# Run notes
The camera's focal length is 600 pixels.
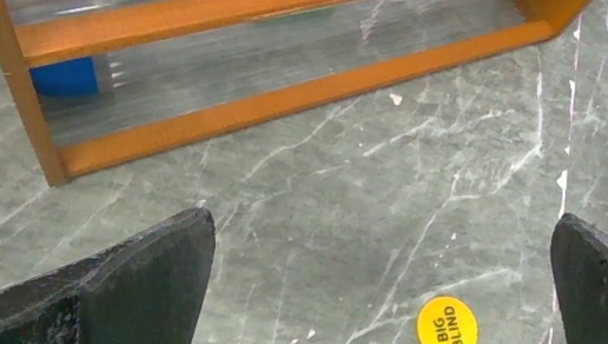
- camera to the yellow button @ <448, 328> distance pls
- 45.4 cm
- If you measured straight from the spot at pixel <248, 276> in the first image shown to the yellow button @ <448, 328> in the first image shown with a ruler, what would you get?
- 15.7 cm
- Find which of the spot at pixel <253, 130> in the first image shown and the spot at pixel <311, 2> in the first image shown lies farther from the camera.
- The spot at pixel <253, 130> in the first image shown
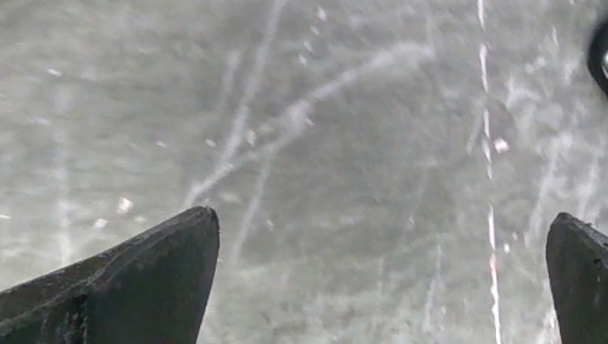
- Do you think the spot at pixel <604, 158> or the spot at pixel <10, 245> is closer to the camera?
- The spot at pixel <10, 245>
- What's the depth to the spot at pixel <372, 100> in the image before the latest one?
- 53.2 cm
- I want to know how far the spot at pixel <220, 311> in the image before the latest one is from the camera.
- 43.4 cm
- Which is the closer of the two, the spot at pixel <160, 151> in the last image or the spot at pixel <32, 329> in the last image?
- The spot at pixel <32, 329> in the last image
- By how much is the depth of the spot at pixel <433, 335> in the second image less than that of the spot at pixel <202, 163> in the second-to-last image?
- 16.7 cm
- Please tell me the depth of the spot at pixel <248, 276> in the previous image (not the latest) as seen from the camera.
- 44.7 cm
